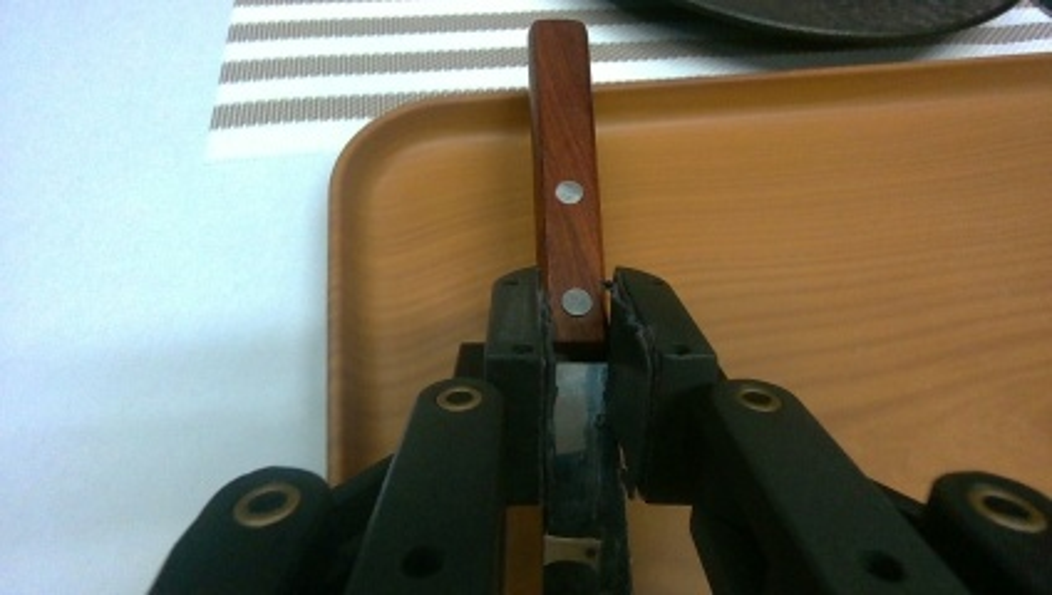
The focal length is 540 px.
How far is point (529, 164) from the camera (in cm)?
16.4
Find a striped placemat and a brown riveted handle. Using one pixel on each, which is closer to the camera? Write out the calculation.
Striped placemat: at (331, 60), depth ≈ 19.1 cm
Brown riveted handle: at (559, 63), depth ≈ 12.4 cm
Comparison: 12.4 < 19.1
Closer to the camera: brown riveted handle
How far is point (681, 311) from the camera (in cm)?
8.7
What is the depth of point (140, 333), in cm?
13.4
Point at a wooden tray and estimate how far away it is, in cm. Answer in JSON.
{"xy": [827, 197], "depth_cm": 16.4}
